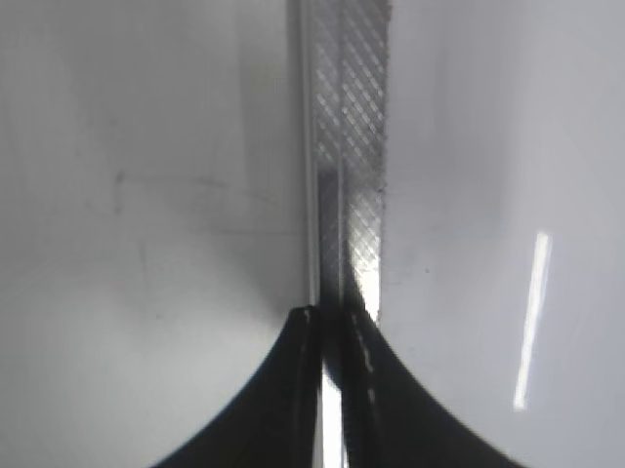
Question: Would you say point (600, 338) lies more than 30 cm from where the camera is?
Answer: no

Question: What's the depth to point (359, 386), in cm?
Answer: 8.3

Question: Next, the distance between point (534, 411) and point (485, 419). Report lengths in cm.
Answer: 1.6

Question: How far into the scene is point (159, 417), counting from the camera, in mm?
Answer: 129

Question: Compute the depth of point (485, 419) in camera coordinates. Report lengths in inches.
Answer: 5.7

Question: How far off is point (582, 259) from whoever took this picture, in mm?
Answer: 130

